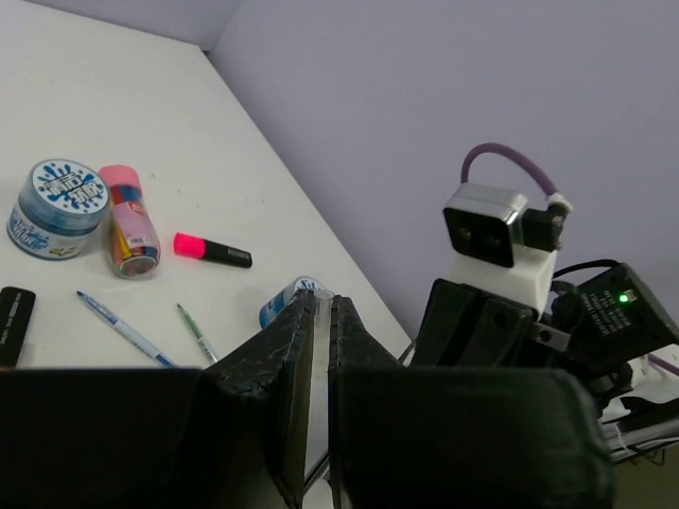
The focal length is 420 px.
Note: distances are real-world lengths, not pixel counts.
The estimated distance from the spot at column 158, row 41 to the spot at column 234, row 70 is 151 millimetres.
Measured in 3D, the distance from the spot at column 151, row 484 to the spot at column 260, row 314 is 502 millimetres.
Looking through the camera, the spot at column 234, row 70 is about 824 millimetres away.
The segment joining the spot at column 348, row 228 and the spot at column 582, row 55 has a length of 446 millimetres.
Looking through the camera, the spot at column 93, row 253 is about 413 millimetres away.
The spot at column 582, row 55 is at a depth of 561 millimetres.
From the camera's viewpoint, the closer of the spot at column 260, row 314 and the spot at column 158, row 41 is the spot at column 260, row 314.
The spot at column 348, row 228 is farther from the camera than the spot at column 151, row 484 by 759 millimetres.
